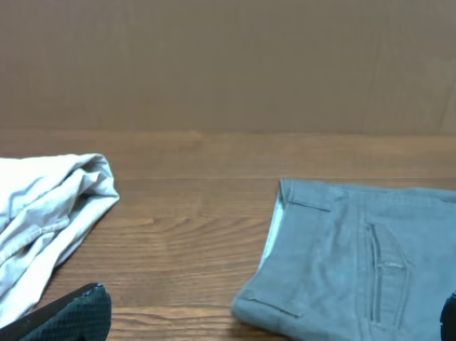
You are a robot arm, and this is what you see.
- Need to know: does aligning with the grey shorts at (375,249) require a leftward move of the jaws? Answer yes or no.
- No.
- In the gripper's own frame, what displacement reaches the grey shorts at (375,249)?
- 99mm right, 149mm down, 220mm forward.
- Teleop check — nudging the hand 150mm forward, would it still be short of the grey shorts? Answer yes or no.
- Yes.
